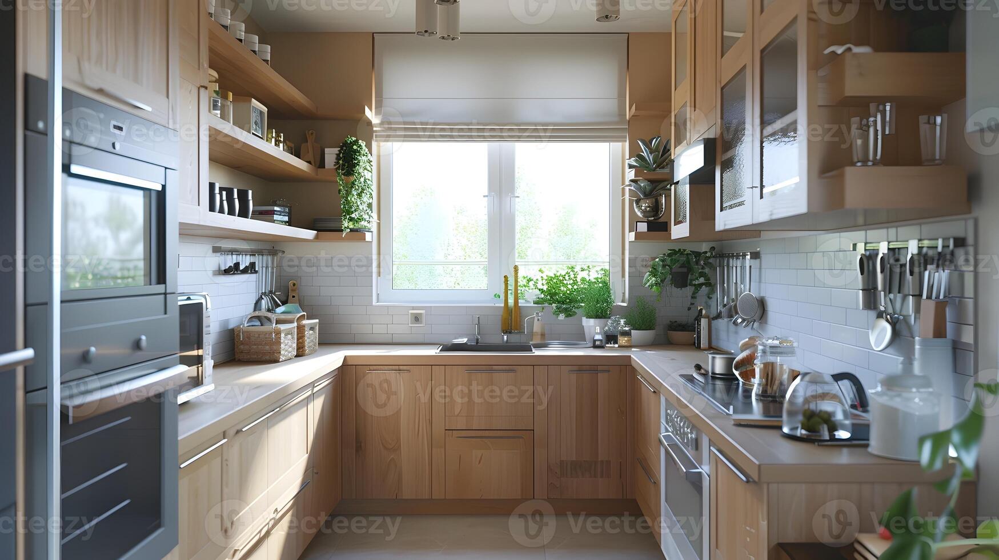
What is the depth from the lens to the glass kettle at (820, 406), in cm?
172.0
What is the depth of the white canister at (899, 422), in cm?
151.0
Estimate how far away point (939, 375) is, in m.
1.688
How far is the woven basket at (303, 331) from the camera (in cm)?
335.9
